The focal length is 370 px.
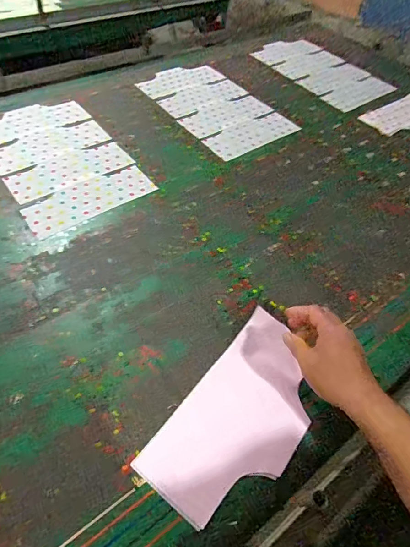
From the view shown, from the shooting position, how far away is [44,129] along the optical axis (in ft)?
3.309

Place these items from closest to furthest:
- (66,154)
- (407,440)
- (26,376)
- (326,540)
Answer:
(407,440), (326,540), (26,376), (66,154)

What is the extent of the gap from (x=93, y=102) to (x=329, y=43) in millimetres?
1876

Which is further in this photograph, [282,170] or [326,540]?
[282,170]

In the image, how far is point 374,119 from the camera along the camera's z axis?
1172mm

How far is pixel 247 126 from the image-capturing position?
1.100 m

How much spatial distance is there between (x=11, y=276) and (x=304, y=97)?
115.1cm

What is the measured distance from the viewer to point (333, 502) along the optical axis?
17.96 inches

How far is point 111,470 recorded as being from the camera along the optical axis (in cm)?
49.4

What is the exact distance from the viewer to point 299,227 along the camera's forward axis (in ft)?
2.754

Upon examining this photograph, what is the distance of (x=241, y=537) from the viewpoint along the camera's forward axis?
46.3cm

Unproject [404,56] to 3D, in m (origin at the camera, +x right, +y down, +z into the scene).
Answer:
(1.085, -1.177, 1.985)

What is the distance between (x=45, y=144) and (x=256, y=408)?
0.846 metres

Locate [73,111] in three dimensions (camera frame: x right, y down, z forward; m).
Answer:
(-0.391, -0.482, 1.086)

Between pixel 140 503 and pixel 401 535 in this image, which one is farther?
pixel 140 503

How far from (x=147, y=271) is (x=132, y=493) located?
369 millimetres

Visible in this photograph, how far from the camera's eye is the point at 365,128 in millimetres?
1174

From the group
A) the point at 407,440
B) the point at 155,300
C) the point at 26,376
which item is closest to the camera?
the point at 407,440

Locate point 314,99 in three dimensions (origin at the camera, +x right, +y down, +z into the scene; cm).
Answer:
(38.5, -61.1, 128.5)

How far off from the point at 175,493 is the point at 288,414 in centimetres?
19.6

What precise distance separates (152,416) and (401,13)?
2.644 meters

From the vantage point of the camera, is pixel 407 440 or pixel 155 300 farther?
pixel 155 300

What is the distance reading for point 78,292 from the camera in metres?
0.668
